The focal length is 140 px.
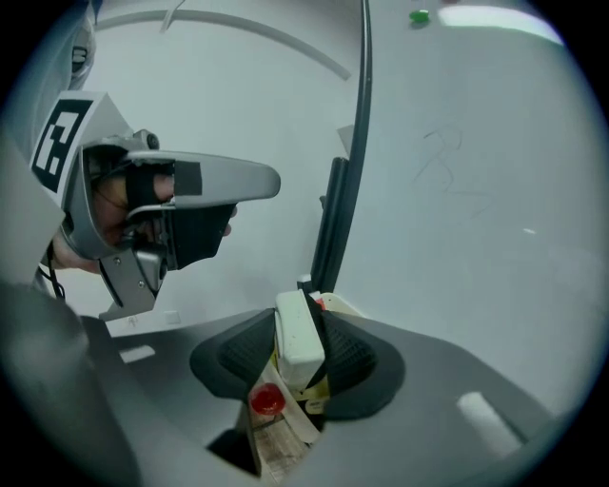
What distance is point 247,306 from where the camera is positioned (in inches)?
32.65

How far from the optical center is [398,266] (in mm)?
118

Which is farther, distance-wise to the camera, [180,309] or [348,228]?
[180,309]

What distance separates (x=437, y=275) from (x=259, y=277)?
84.0 centimetres

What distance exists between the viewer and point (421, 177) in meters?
0.10

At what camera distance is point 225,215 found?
0.12m

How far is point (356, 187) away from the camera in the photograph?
0.15 meters

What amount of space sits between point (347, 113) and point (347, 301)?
112.0 centimetres

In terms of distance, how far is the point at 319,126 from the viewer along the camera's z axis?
74.1 centimetres

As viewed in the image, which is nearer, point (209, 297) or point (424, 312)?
point (424, 312)

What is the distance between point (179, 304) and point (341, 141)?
1415 millimetres

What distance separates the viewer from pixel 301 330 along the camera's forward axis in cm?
9.4

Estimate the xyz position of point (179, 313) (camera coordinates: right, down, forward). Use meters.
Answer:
(-0.707, 0.408, 0.611)

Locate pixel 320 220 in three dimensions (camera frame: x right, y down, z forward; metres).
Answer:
(0.105, -0.141, 0.938)

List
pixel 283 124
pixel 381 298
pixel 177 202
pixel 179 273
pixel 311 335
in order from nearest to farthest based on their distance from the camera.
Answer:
pixel 177 202
pixel 311 335
pixel 381 298
pixel 179 273
pixel 283 124

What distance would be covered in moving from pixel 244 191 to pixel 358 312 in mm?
167

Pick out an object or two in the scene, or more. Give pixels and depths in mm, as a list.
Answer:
- white eraser (299, 336): 90 mm

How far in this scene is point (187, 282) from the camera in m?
0.61
